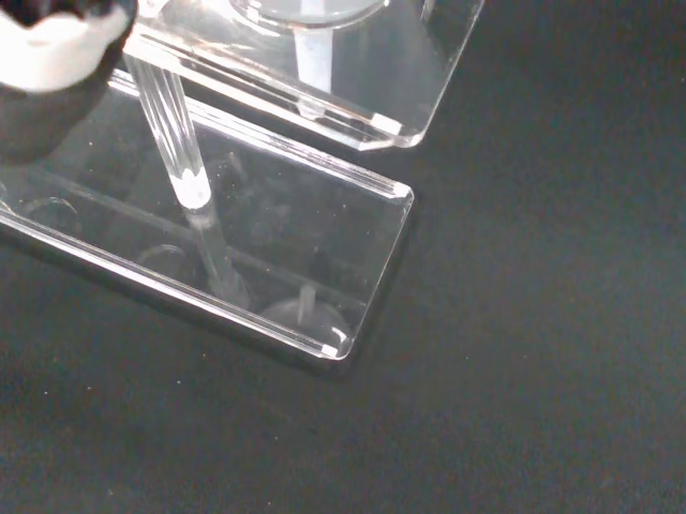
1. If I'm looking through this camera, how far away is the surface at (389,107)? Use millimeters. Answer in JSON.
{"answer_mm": 143}
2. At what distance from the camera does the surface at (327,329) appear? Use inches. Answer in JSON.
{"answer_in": 12}
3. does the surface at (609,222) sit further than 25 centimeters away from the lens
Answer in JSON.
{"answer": true}
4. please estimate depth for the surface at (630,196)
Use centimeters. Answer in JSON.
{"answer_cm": 34}
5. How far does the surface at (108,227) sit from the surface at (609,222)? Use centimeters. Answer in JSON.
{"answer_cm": 25}
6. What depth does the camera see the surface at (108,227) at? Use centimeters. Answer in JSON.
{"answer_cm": 32}
